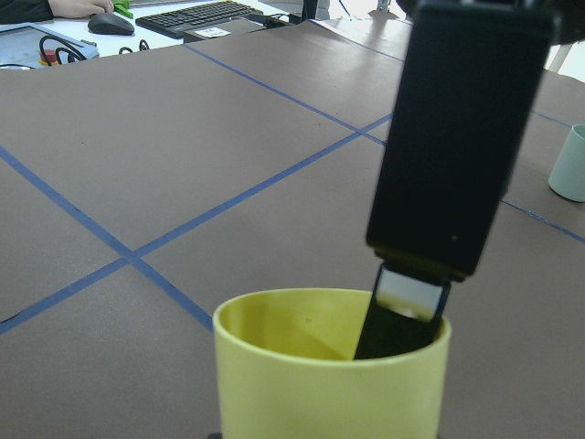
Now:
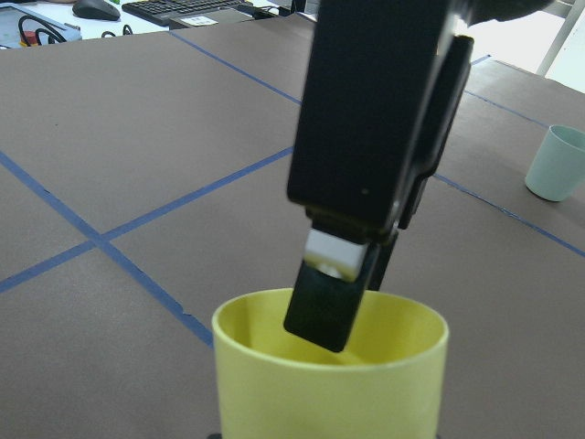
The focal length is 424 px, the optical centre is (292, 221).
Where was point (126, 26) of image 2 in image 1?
[142, 41]
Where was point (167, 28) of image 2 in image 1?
[181, 41]
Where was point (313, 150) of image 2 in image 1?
moved
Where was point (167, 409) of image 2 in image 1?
[208, 424]
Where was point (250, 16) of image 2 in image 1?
[262, 25]
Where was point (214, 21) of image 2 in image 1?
[227, 32]
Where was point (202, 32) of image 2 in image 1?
[216, 44]
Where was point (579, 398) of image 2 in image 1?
out of view
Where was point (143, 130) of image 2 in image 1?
[167, 145]
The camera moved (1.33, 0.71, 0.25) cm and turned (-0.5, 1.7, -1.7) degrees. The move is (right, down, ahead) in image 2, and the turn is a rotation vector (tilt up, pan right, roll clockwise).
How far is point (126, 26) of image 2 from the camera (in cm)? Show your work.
Same point in image 1: (142, 41)
Lens distortion: small
Corrected for the turn = (142, 41) rotated by (0.5, -1.7, 1.7) degrees = (133, 30)
Parallax in x = 133 - 126 = 7 px, too small to triangulate
Depth ≈ 82.5 cm
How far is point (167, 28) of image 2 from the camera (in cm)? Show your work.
Same point in image 1: (181, 41)
Lens distortion: small
Corrected for the turn = (181, 41) rotated by (0.5, -1.7, 1.7) degrees = (173, 32)
Parallax in x = 173 - 167 = 6 px, too small to triangulate
Depth ≈ 98.1 cm
